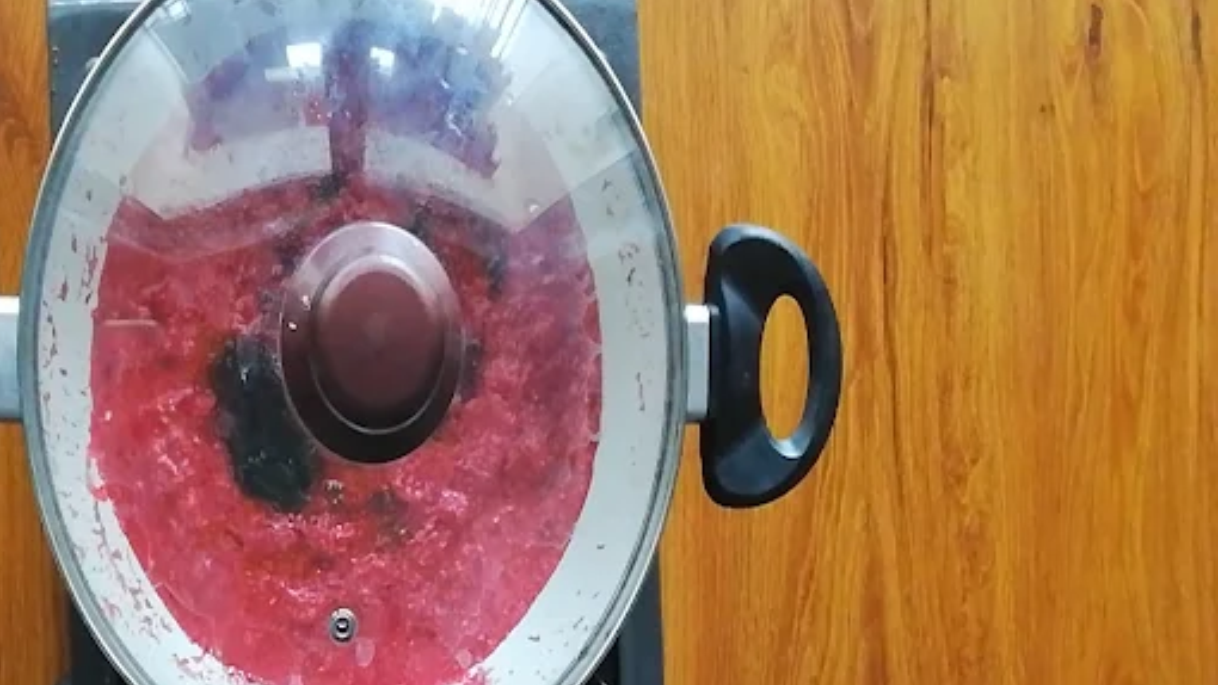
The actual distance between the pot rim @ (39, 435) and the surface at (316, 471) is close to 3.7 inches.
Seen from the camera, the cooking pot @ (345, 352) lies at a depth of 32.4 inches.
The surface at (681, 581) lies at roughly 43.0 inches from the camera.
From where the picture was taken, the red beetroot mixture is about 33.5 inches away.
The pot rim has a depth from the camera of 32.2 inches.
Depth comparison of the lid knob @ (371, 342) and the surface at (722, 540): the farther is the surface at (722, 540).
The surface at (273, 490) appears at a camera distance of 33.4 inches.
